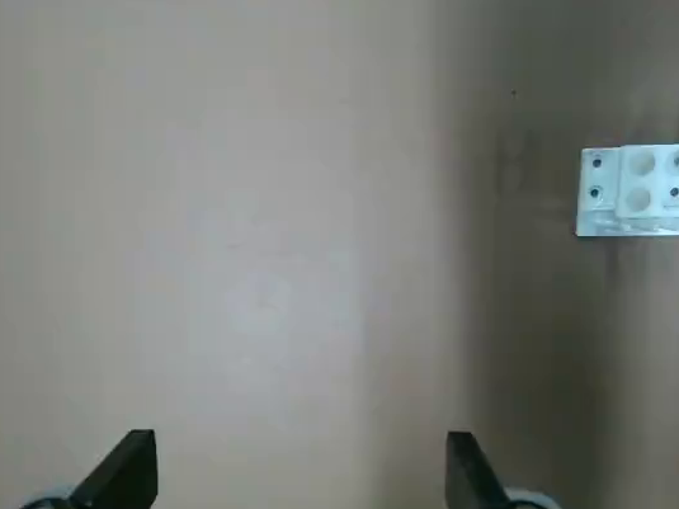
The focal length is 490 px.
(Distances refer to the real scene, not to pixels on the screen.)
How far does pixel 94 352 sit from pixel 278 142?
37.0 cm

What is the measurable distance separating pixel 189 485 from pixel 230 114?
503 millimetres

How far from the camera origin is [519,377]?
617mm

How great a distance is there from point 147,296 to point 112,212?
0.371 feet

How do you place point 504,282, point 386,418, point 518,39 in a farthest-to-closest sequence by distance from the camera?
point 386,418, point 504,282, point 518,39

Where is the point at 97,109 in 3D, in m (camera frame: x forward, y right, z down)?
(0.586, -0.289, -0.172)

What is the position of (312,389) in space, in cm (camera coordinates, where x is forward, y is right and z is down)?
(63.4, -3.5, 17.6)

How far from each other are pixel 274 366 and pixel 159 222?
23.2 cm

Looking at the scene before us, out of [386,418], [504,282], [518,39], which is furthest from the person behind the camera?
[386,418]

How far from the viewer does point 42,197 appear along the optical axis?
1.997 feet

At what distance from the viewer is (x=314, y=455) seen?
651mm

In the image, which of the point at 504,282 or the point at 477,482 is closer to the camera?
the point at 477,482

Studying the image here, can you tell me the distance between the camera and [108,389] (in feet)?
2.135

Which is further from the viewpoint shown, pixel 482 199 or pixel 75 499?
pixel 482 199

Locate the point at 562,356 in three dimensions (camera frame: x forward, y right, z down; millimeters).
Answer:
(610, 278, 127)

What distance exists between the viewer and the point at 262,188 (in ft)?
1.943

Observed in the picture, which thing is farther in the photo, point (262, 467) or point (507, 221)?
point (262, 467)

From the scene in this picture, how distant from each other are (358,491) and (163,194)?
0.468 metres

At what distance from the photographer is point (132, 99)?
1.908ft

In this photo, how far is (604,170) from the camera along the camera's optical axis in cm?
56.1

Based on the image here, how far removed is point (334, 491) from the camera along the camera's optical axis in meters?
0.659

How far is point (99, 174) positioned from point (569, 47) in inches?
22.07

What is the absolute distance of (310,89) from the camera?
56.9cm
